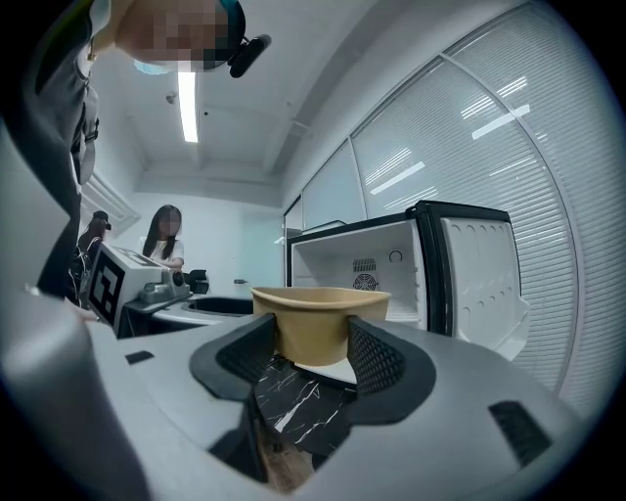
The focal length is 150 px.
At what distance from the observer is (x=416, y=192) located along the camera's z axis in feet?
2.468

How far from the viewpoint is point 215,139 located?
200.1 centimetres

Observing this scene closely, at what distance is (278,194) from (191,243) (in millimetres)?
1959

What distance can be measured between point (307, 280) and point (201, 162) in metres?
3.321

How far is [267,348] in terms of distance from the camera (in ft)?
0.273

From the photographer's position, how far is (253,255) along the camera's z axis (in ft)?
8.292

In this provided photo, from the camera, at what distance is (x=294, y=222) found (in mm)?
2579

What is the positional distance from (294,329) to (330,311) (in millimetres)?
27

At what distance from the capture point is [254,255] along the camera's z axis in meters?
2.538

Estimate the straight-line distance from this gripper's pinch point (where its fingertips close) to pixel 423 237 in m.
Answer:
0.297

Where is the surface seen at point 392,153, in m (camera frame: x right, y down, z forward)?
(0.557, -0.659, 0.870)

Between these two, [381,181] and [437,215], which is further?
[381,181]

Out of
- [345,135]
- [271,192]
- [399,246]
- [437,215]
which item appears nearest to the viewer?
[437,215]

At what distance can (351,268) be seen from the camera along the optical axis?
0.589 m

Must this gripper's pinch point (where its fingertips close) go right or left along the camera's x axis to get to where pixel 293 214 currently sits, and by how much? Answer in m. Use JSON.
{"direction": "left", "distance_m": 0.352}

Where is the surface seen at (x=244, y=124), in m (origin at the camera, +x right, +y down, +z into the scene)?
(-1.138, -1.990, 1.879)

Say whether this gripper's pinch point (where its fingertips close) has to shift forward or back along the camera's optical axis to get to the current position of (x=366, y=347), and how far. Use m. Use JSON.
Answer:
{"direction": "back", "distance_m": 0.036}

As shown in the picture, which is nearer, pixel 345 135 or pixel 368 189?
pixel 368 189

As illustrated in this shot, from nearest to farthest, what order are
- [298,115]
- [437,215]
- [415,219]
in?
1. [437,215]
2. [415,219]
3. [298,115]

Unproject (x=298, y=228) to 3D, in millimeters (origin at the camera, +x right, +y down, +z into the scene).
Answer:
(-244, -294, 2392)

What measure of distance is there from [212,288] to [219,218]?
3.960 ft

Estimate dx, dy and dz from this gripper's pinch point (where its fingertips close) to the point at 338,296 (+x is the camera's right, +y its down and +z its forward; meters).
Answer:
(0.035, 0.004, 0.054)

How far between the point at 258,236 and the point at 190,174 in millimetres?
1864

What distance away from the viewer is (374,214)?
3.406 ft

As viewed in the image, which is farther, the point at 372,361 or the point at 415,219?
the point at 415,219

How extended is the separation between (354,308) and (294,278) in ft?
1.342

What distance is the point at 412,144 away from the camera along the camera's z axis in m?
0.733
